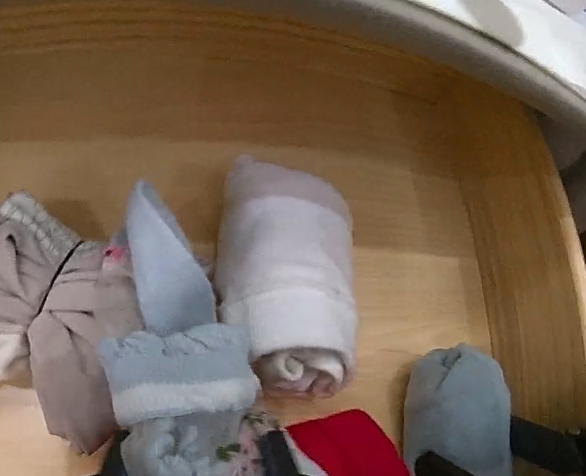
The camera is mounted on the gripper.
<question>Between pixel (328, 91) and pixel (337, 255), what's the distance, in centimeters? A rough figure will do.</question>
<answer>I get 14 centimeters.</answer>
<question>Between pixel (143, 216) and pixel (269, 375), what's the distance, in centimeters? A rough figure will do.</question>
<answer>I get 7 centimeters.</answer>
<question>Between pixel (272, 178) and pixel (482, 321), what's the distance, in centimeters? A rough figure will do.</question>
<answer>I get 16 centimeters.</answer>
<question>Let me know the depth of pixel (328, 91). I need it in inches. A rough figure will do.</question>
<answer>It's 10 inches away.</answer>
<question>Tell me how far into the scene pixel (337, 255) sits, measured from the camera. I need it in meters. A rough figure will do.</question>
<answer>Roughly 0.17 meters.</answer>
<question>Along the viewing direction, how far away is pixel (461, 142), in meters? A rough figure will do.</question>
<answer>Its depth is about 0.28 meters.</answer>
